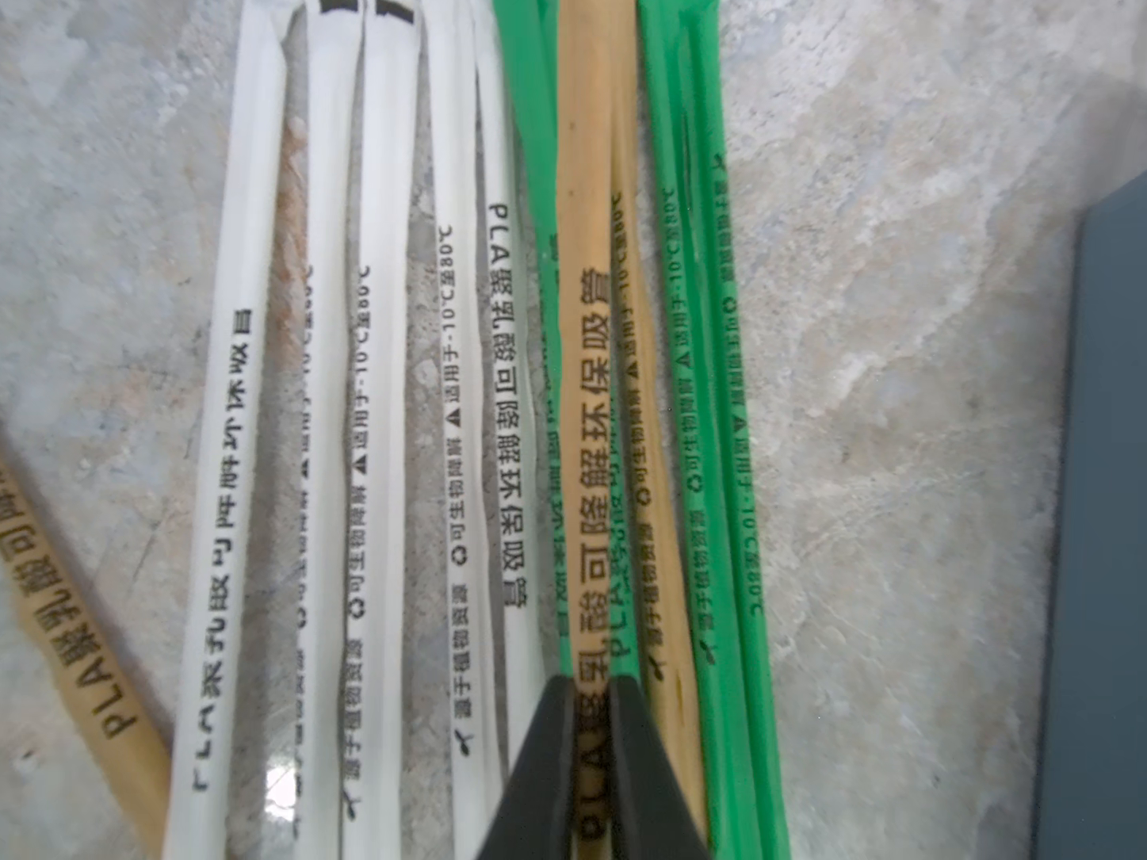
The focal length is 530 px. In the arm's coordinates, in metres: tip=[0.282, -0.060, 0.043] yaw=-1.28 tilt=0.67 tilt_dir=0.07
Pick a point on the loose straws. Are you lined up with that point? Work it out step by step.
Loose straws: at (380, 321)
Going straight down, the gripper lands at: (596, 692)
Offset right in the picture: about -0.046 m
Offset up in the picture: about 0.069 m
Picture right, in the arm's axes = (cos(yaw), sin(yaw)) = (cos(-1.28), sin(-1.28)) = (0.287, -0.958)
Picture up, in the arm's axes = (-sin(yaw), cos(yaw)) = (0.958, 0.287)
Move = offset right * picture right + offset up * picture up = -0.046 * (0.287, -0.958) + 0.069 * (0.958, 0.287) = (0.053, 0.064) m
Goal = tip + move = (0.282, -0.060) + (0.053, 0.064) = (0.335, 0.004) m
Length of the move = sqrt(0.053^2 + 0.064^2) = 0.083 m
Lined up (within 0.02 m)? 0.083 >= 0.02, so no
